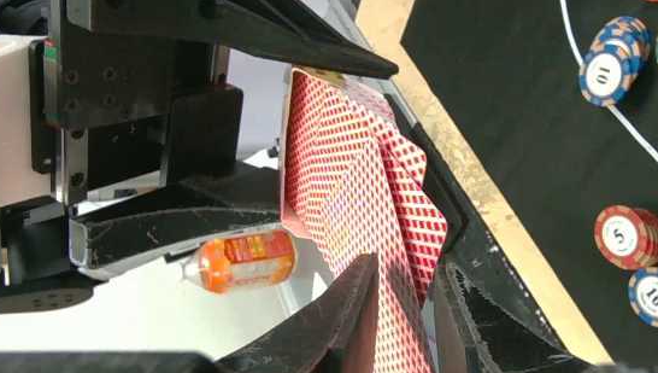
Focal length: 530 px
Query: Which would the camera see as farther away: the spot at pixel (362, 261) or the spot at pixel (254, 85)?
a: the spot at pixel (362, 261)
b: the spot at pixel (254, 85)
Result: b
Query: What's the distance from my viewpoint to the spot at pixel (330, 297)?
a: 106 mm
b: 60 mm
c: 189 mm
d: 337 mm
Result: a
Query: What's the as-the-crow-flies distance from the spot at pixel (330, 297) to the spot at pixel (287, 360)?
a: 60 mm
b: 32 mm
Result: b
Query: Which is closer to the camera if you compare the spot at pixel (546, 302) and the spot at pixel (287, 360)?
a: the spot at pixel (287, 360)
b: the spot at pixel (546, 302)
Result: a
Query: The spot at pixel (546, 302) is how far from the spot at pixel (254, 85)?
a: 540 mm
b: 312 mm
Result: a
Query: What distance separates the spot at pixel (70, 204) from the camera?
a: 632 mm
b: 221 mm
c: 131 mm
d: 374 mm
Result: b
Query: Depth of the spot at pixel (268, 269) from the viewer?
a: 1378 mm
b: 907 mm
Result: b
